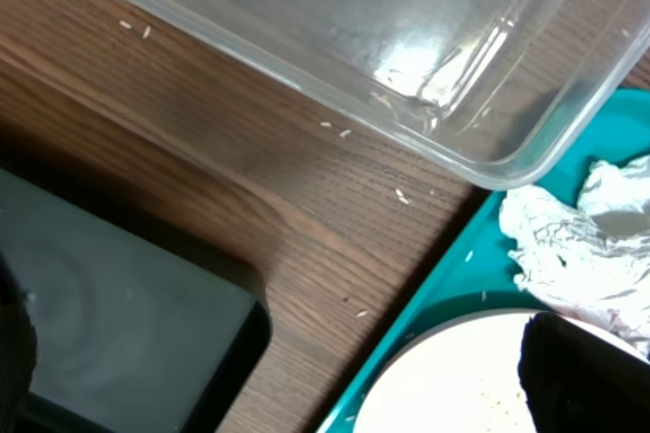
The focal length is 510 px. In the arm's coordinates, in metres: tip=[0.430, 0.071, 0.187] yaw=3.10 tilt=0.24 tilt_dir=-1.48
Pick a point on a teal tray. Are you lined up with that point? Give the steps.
Teal tray: pixel (642, 121)
Where the gripper would land: (289, 138)
Gap right in the image: about 0.186 m
Gap up in the image: about 0.015 m
Image right, in the arm's axes = (cos(yaw), sin(yaw)) = (cos(3.10), sin(3.10)) = (-0.999, 0.042)
Image up, in the arm's axes = (-sin(yaw), cos(yaw)) = (-0.042, -0.999)
Move = gap right * image right + gap up * image up = 0.186 * (-0.999, 0.042) + 0.015 * (-0.042, -0.999) = (-0.186, -0.007) m
Goal = tip + move = (0.430, 0.071) + (-0.186, -0.007) = (0.244, 0.064) m
Length of the move = sqrt((-0.186)^2 + (-0.007)^2) = 0.186 m
Lined up (within 0.02 m)? 0.186 >= 0.02, so no
